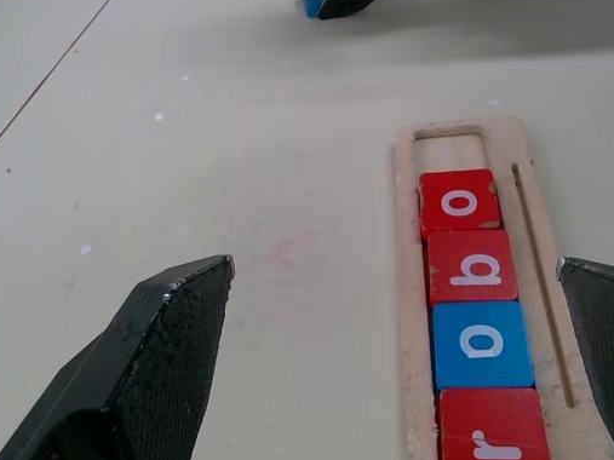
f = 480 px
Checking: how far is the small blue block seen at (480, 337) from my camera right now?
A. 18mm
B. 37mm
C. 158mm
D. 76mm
C. 158mm
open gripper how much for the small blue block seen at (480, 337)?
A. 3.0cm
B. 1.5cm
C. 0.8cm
A. 3.0cm
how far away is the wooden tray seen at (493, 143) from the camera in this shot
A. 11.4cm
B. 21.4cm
B. 21.4cm
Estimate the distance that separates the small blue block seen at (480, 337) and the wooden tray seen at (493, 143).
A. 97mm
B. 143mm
A. 97mm
